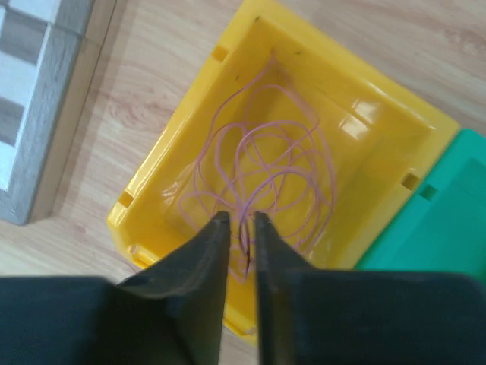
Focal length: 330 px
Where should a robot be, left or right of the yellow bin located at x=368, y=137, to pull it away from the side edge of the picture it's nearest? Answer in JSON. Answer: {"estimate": "left"}
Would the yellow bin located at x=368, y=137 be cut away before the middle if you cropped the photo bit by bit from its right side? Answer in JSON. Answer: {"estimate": "yes"}
